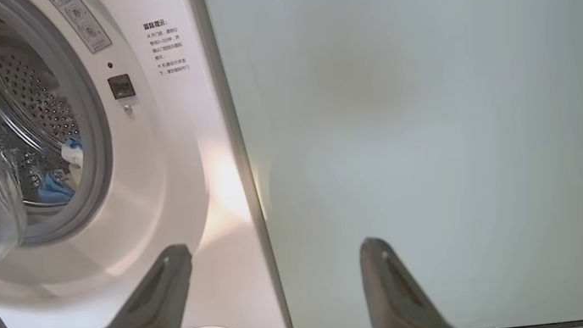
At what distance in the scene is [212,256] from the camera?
0.49 m

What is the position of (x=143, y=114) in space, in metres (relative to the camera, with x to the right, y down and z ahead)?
(-0.152, -0.050, 0.426)

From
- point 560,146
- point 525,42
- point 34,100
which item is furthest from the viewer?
point 34,100

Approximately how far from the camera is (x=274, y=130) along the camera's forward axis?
1.363 ft

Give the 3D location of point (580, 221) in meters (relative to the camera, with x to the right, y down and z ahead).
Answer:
(0.319, 0.064, 0.461)

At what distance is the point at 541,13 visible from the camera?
0.36m

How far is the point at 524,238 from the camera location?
47.4cm

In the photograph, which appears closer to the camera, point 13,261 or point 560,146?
point 560,146

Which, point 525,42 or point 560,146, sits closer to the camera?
point 525,42

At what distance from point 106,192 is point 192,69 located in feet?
0.66

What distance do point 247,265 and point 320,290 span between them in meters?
0.10

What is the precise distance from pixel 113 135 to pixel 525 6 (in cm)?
40.7

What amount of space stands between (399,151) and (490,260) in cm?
19.1

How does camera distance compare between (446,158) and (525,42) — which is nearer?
(525,42)

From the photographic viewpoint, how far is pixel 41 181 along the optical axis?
632mm

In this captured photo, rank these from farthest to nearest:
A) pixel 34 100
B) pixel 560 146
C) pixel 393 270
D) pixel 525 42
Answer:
1. pixel 34 100
2. pixel 560 146
3. pixel 525 42
4. pixel 393 270

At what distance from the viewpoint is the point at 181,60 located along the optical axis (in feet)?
1.25

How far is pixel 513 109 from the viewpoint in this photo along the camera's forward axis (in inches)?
15.84

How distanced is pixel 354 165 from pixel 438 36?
0.14m

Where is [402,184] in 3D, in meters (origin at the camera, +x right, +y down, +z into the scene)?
(0.116, 0.022, 0.442)

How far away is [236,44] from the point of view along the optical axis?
0.38 meters

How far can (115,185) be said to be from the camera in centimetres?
47.2
